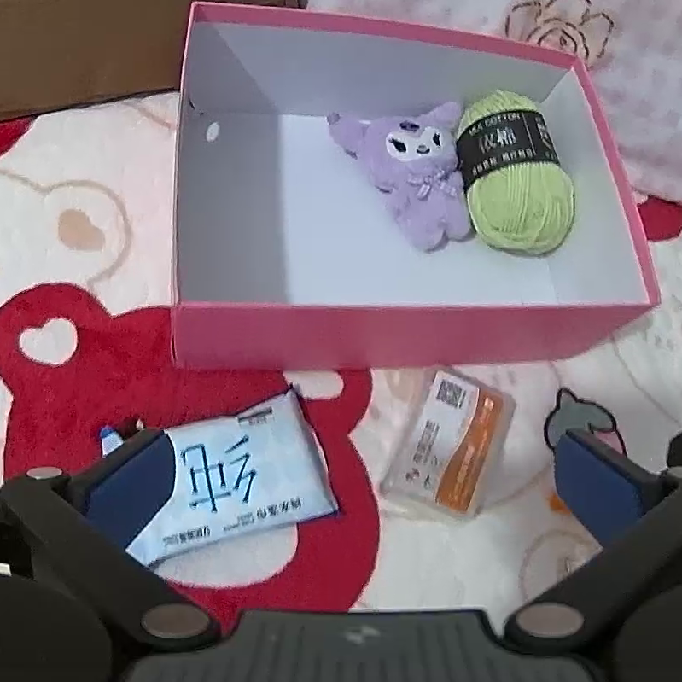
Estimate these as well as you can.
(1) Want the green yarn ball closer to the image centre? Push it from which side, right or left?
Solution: right
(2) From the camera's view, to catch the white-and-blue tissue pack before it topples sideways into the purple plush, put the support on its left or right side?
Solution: right
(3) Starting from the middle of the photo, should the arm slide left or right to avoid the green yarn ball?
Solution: left
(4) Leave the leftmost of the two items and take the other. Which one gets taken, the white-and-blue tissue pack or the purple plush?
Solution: the purple plush
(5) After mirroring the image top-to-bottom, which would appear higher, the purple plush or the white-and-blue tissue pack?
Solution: the white-and-blue tissue pack
